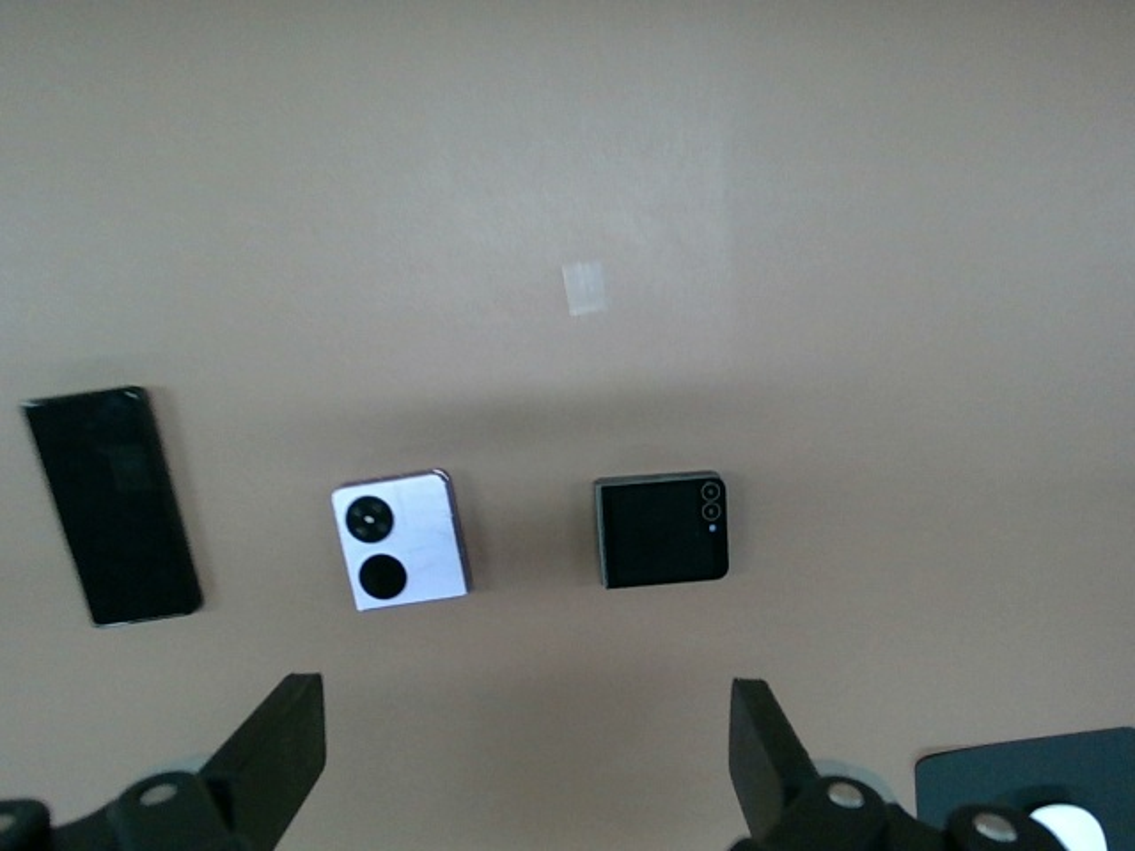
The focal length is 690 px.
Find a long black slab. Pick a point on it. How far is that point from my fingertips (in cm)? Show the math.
Where the fingertips would meet: at (529, 693), depth: about 16.4 cm
Long black slab: at (110, 506), depth: about 44.2 cm
Ahead = object depth - fingertip depth = 44.2 - 16.4 = 27.8 cm
Right of the fingertips: about -29.0 cm
Down from the fingertips: about -1.5 cm
Total distance = sqrt(ahead^2 + right^2 + down^2) = sqrt(27.8^2 + (-29.0)^2 + (-1.5)^2) = 40.2 cm
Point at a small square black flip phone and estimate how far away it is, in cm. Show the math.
Location: (662, 530)
Edges: (596, 534), (725, 525)
Span in the image = sqrt((725 - 596)^2 + (534 - 525)^2) = 129 px
Actual span: about 8.3 cm
Distance from the camera = focal length * actual span / span in the image = 690 * 8.3 / 129 = 44.4 cm
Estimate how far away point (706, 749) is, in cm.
48.9
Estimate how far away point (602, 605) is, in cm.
46.8
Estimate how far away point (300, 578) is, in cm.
46.4
